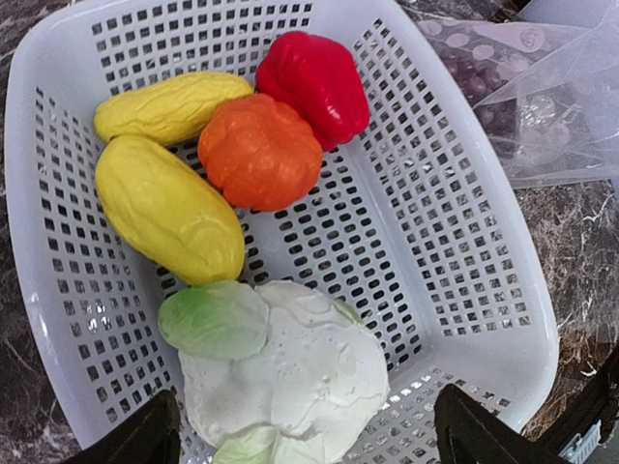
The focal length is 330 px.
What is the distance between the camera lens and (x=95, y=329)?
150mm

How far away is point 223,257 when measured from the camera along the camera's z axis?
0.643 feet

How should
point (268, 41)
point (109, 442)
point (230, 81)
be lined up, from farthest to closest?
point (268, 41), point (230, 81), point (109, 442)

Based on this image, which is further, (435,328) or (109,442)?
(435,328)

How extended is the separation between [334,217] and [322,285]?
0.179 feet

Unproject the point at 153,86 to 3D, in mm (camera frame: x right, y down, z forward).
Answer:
(-104, -103, 201)

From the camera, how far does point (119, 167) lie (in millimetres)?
173

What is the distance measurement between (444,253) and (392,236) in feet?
0.163

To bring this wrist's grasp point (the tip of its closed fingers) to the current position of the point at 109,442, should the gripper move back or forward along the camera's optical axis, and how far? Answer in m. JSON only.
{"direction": "back", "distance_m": 0.034}

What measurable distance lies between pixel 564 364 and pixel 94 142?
544 millimetres

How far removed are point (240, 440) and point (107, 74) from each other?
0.830ft

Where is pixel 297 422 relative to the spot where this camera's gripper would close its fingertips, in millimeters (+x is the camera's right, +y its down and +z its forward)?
(-4, 36, 48)

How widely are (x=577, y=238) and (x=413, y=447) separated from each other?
0.405 m

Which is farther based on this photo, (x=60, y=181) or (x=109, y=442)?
(x=60, y=181)

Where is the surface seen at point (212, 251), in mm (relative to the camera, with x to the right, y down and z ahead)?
(-53, 11, 193)

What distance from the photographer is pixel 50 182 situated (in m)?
0.147

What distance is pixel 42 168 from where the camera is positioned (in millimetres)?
139

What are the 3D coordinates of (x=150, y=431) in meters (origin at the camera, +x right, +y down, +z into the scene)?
(-0.040, 0.053, 0.071)

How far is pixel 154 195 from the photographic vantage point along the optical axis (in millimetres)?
175

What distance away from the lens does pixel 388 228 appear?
0.872 feet

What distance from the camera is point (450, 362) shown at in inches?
8.96

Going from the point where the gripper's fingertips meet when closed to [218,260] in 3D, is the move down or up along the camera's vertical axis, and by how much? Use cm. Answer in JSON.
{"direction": "up", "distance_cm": 3.8}

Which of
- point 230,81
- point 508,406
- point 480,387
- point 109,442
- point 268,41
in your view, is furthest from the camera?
point 268,41

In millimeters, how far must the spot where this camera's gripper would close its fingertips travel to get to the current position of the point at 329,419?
68

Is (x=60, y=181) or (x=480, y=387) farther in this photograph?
(x=480, y=387)

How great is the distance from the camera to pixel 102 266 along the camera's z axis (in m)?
0.179
